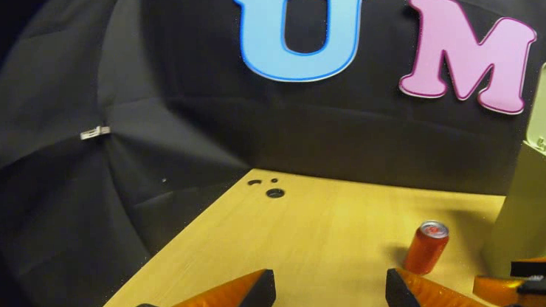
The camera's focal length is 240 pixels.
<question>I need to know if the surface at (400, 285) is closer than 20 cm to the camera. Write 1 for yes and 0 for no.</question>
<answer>1</answer>
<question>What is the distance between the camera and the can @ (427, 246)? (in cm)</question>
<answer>~29.9 cm.</answer>
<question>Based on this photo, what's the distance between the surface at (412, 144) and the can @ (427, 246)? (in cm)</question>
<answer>~34.5 cm.</answer>
